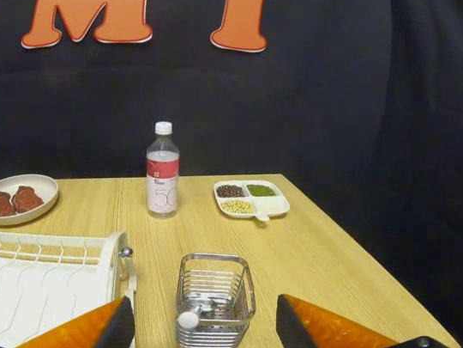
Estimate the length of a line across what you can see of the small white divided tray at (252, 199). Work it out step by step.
Actual span ≈ 14.9 cm
Opposite edges: (216, 201), (287, 201)
Span in pixels = 287 - 216 = 71 px
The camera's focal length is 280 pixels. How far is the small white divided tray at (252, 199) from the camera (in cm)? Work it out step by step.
Distance from the camera = focal length * actual span / span in pixels = 280 * 14.9 / 71 = 58.8 cm
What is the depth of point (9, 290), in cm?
29.0
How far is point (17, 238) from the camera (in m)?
0.315
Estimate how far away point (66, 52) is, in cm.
56.6
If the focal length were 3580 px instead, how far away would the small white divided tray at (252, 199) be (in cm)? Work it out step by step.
Distance from the camera = focal length * actual span / span in pixels = 3580 * 14.9 / 71 = 751.3 cm
